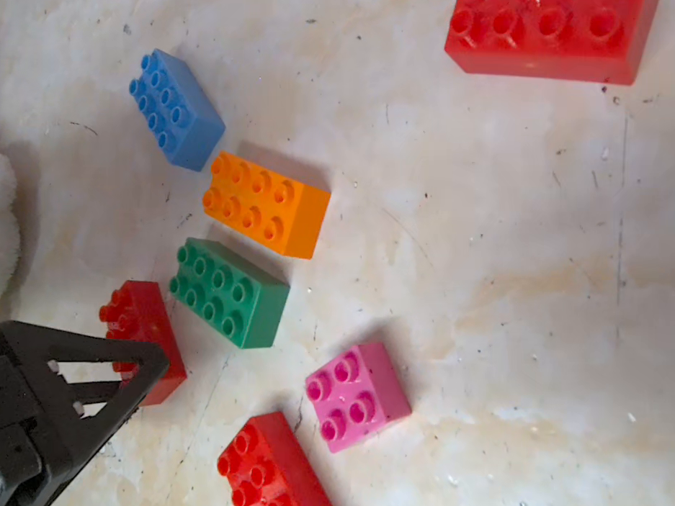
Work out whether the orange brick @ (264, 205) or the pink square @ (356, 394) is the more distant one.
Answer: orange brick
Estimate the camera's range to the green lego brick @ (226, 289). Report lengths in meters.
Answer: 0.240
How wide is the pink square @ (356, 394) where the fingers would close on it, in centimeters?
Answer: 3.6
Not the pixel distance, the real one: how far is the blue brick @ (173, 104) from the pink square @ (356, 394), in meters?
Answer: 0.192
